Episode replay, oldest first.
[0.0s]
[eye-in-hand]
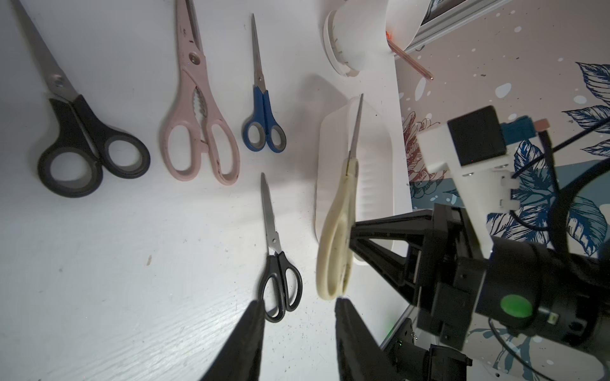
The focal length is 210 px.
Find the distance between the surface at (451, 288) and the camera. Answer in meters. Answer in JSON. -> {"estimate_m": 0.134}
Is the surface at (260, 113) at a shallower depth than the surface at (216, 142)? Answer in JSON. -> {"estimate": false}
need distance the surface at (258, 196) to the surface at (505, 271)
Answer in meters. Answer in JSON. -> {"estimate_m": 0.230}
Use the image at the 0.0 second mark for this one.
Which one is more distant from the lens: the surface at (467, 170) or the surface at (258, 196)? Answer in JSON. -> {"estimate": "surface at (258, 196)"}
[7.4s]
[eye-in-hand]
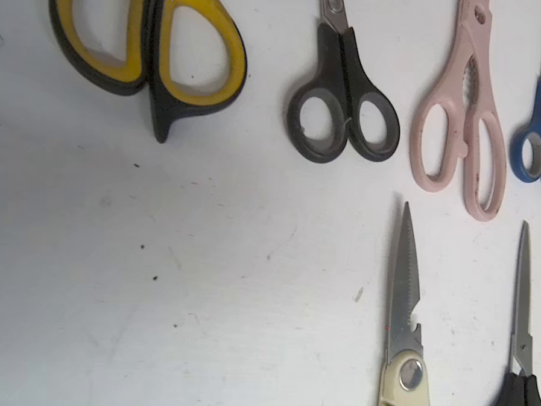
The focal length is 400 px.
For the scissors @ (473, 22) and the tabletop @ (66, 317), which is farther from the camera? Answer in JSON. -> {"estimate": "scissors"}
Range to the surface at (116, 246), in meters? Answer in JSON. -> {"estimate_m": 0.176}
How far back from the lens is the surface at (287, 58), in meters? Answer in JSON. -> {"estimate_m": 0.208}
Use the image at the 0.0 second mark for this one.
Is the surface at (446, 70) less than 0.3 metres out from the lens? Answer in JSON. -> {"estimate": false}
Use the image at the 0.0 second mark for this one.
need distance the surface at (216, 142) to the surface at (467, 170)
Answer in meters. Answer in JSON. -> {"estimate_m": 0.223}
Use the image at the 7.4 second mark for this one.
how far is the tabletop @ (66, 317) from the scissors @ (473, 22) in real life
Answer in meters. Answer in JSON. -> {"estimate_m": 0.255}
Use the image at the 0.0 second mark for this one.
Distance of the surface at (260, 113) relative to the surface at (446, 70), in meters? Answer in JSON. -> {"estimate_m": 0.657}
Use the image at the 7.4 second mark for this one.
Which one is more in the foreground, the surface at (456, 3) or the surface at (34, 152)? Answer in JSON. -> {"estimate": "surface at (34, 152)"}
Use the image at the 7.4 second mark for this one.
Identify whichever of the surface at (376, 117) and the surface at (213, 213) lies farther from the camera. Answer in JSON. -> {"estimate": "surface at (376, 117)"}
